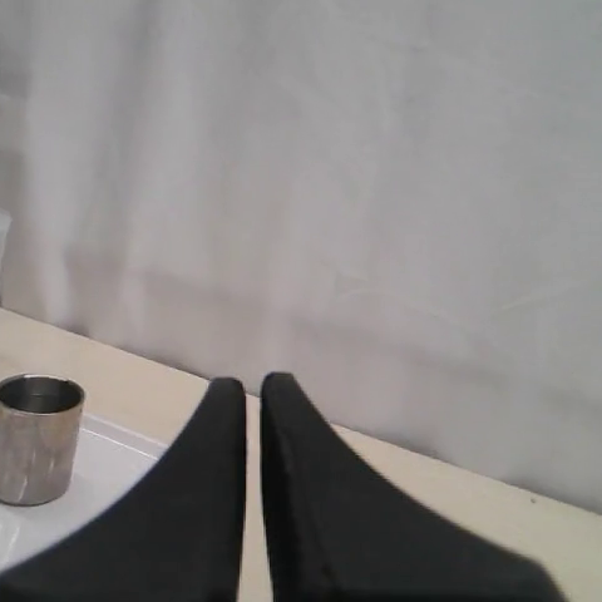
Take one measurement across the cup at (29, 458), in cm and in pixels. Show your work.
Physical size ≈ 10.3 cm
Edge pixels: (23, 505), (41, 376)
Size in the image = √((41 − 23)² + (505 − 376)²) = 130 px
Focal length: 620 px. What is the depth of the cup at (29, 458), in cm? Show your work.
Depth = focal length × physical size ÷ size in the image = 620 × 10.3 ÷ 130 = 49.1 cm
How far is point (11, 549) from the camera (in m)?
0.447
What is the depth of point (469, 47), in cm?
63.3
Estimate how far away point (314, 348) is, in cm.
74.7
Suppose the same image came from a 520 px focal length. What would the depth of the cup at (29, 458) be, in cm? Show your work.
Depth = focal length × physical size ÷ size in the image = 520 × 10.3 ÷ 130 = 41.2 cm
